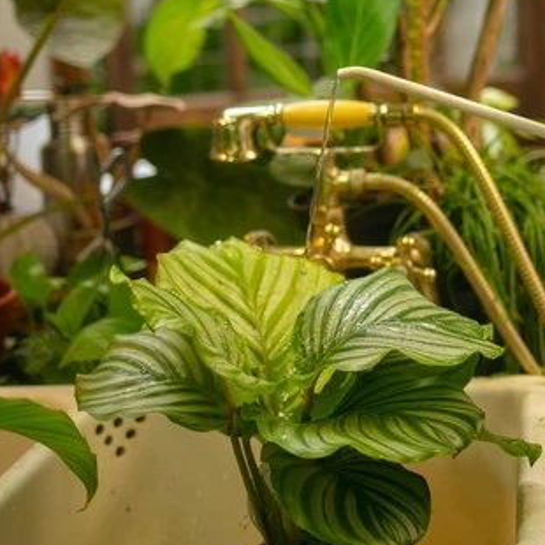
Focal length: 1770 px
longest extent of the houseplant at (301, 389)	0.3 metres
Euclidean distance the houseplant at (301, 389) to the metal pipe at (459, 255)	0.3 metres
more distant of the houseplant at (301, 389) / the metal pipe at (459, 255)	the metal pipe
